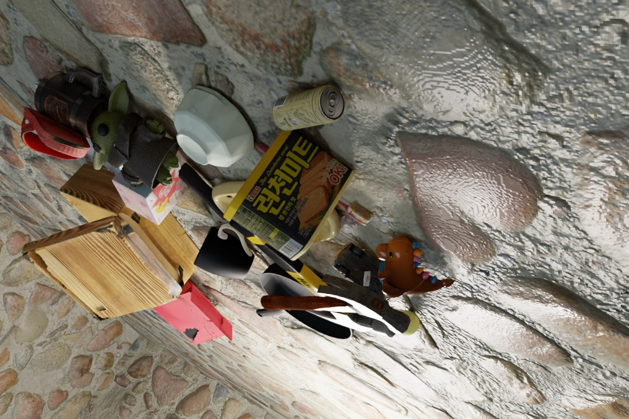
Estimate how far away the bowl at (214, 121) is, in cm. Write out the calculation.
Edges: (204, 86), (204, 165)
Real size: about 10.5 cm
Size in the image = 165 - 86 = 79 px
Focal length: about 570 px
Depth = focal length * real size / size in the image = 570 * 10.5 / 79 = 75.8 cm
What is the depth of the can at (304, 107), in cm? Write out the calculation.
Edges: (273, 118), (344, 99)
Real size: about 7.8 cm
Size in the image = sqrt((344 - 273)^2 + (118 - 99)^2) = 73 px
Depth = focal length * real size / size in the image = 570 * 7.8 / 73 = 60.9 cm
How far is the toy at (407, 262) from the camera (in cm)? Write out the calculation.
Edges: (379, 279), (453, 279)
Real size: about 9.7 cm
Size in the image = 453 - 379 = 74 px
Depth = focal length * real size / size in the image = 570 * 9.7 / 74 = 74.7 cm
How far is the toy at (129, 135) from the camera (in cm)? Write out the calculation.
Edges: (102, 111), (167, 185)
Real size: about 15.5 cm
Size in the image = sqrt((167 - 102)^2 + (185 - 111)^2) = 98 px
Depth = focal length * real size / size in the image = 570 * 15.5 / 98 = 90.2 cm
